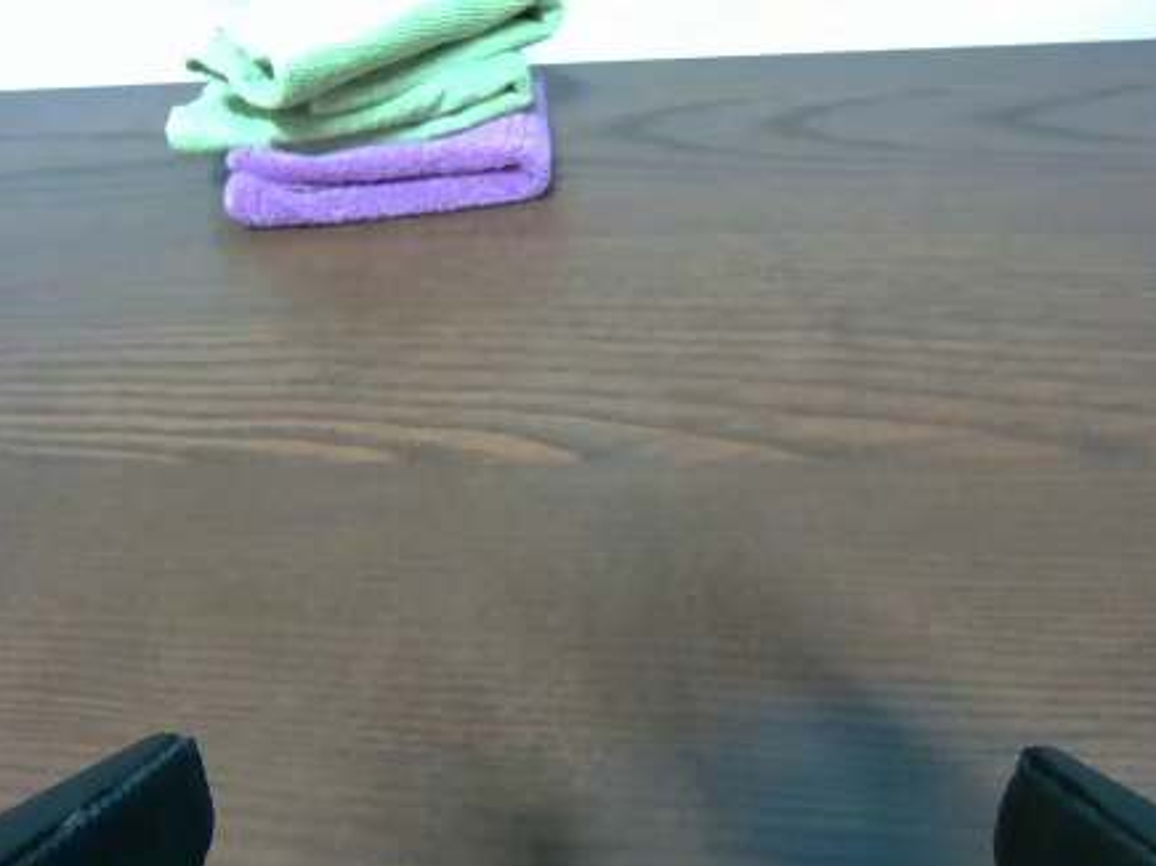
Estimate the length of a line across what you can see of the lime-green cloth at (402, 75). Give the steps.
Actual size: about 15.0 cm
Endpoints: (208, 75), (527, 75)
Apparent size = 527 - 208 = 319 px
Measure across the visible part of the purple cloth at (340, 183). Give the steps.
Actual size: about 15.4 cm
Endpoints: (227, 211), (547, 135)
Apparent size = sqrt((547 - 227)^2 + (211 - 135)^2) = 329 px
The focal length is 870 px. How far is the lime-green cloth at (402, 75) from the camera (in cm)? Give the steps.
Distance = focal length * actual size / apparent size = 870 * 15.0 / 319 = 40.9 cm
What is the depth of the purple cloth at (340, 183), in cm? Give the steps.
Distance = focal length * actual size / apparent size = 870 * 15.4 / 329 = 40.7 cm
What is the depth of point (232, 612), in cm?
25.1
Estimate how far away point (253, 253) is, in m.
0.396
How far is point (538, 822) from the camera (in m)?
0.202
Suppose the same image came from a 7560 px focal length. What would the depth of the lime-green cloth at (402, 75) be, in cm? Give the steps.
Distance = focal length * actual size / apparent size = 7560 * 15.0 / 319 = 355.5 cm
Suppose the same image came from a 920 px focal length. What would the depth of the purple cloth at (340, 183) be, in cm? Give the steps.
Distance = focal length * actual size / apparent size = 920 * 15.4 / 329 = 43.1 cm
